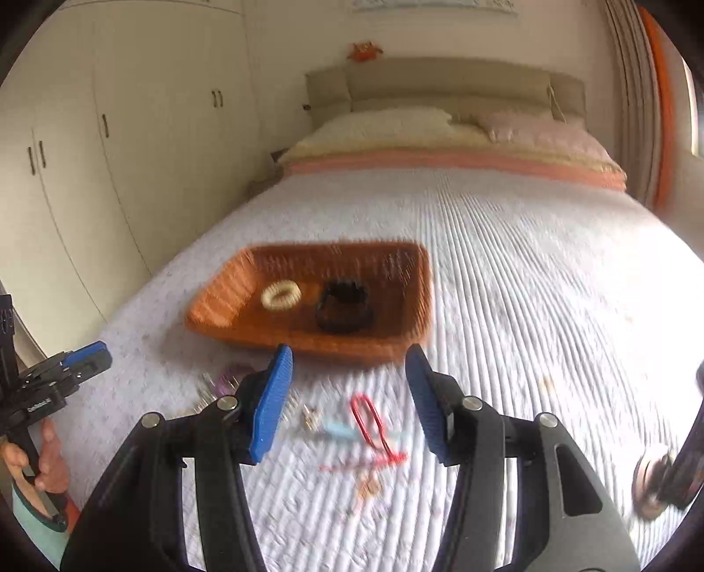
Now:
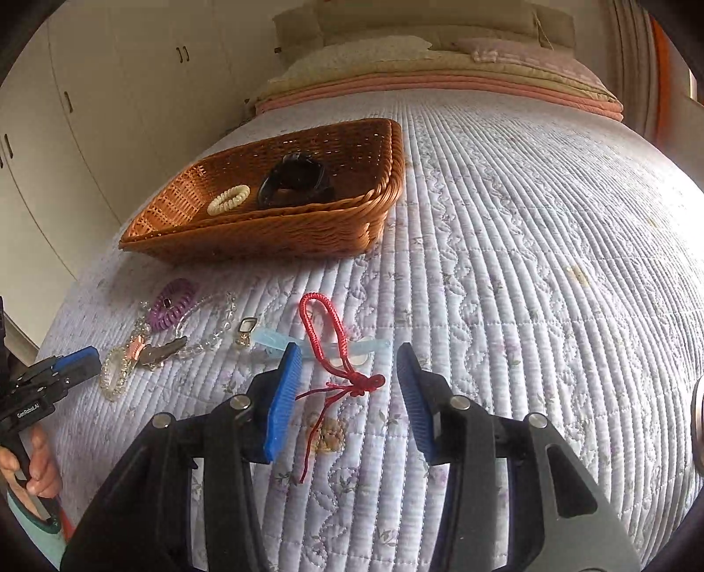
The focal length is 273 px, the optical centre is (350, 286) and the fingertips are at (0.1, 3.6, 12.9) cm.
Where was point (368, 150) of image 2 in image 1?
[402, 276]
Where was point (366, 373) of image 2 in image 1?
[396, 451]
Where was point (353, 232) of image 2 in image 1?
[390, 352]
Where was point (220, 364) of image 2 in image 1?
[290, 439]
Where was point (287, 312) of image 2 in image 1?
[339, 405]
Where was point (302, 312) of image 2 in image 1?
[352, 408]
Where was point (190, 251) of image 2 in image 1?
[252, 343]
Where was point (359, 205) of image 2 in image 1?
[401, 343]
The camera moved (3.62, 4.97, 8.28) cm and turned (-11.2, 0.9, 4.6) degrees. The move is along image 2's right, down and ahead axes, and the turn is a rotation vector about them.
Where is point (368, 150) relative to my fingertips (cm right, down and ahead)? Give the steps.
In image 1: (402, 276)
Lens distortion: too large to triangulate
Depth by eye ≈ 27.3 cm
Right of the camera ≈ 1.9 cm
Down from the camera ≈ -15.0 cm
Offset = (right, down, depth) - fingertips = (1.9, -15.0, 27.3) - (0.1, 3.6, 12.9) = (1.8, -18.6, 14.4) cm
Between the fingers? no
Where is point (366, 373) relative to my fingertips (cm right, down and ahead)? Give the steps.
In image 1: (396, 451)
Lens distortion: too large to triangulate
Depth by eye ≈ 14.2 cm
Right of the camera ≈ 0.8 cm
Down from the camera ≈ 4.7 cm
Offset = (right, down, depth) - fingertips = (0.8, 4.7, 14.2) - (0.1, 3.6, 12.9) = (0.7, 1.1, 1.3) cm
Between the fingers? maybe
